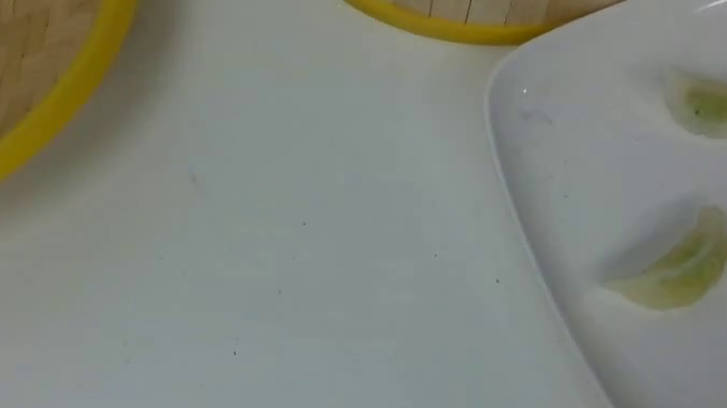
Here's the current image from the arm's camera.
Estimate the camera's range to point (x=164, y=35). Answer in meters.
The camera is 0.504 m from point (x=164, y=35).
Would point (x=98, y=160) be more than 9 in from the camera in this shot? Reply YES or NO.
YES
